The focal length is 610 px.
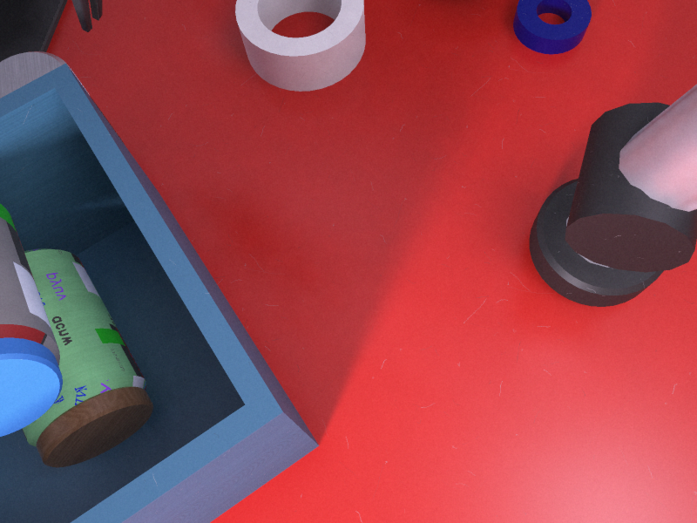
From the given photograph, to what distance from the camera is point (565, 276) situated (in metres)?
0.456

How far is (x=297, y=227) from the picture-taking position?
521mm

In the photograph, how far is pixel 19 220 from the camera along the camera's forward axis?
0.448 meters

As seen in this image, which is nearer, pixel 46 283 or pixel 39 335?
pixel 39 335

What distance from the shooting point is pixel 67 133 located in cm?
41.1

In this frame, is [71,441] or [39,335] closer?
[39,335]

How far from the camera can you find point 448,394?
18.16 inches

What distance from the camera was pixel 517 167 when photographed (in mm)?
530

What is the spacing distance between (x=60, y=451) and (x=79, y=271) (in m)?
0.131

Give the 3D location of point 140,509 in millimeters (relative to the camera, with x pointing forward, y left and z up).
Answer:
(283, 96, -114)

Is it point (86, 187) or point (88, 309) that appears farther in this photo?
point (86, 187)

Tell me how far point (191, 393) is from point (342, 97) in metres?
0.295

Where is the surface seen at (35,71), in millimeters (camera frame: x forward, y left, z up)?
(460, 235, 142)

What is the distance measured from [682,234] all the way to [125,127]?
46.7cm

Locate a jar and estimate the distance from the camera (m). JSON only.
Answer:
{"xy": [87, 367], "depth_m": 0.403}

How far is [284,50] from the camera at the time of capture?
532 millimetres

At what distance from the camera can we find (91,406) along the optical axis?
393 millimetres

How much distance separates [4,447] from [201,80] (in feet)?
1.169
